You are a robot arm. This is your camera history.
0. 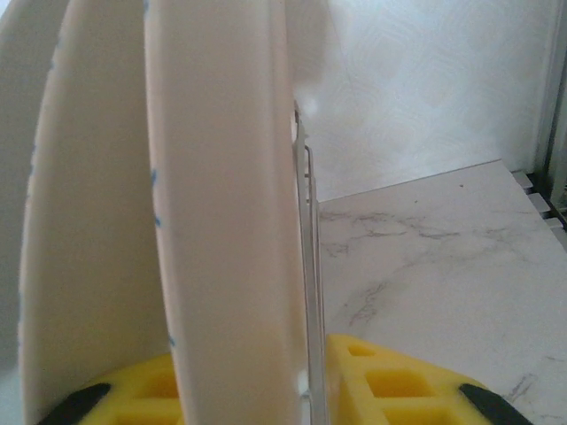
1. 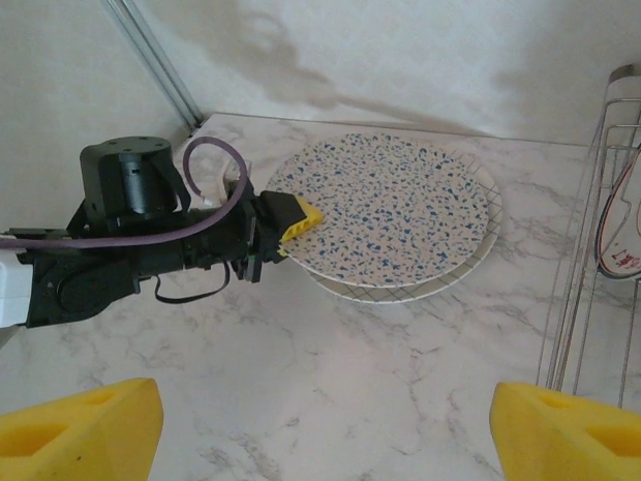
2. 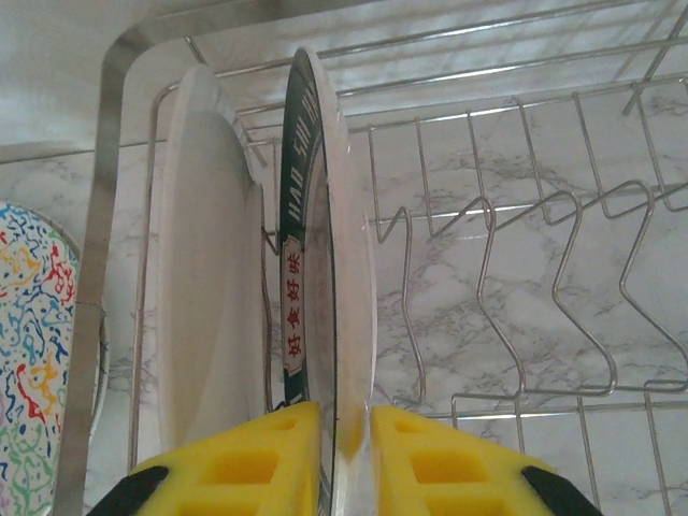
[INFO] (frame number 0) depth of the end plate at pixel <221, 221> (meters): 0.051
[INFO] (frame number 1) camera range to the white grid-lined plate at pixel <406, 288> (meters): 0.427
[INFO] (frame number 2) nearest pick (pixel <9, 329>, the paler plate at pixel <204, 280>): paler plate at pixel <204, 280>
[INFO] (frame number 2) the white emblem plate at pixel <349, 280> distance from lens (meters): 0.087
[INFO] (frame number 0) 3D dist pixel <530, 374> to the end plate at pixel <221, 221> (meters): 0.225
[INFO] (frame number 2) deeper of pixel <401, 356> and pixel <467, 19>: pixel <401, 356>
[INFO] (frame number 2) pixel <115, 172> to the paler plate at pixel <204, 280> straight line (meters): 0.123
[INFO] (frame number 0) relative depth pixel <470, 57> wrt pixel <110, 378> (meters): 0.184
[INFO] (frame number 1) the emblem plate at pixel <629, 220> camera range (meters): 0.363
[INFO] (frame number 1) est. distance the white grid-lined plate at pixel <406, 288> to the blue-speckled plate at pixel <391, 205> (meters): 0.102
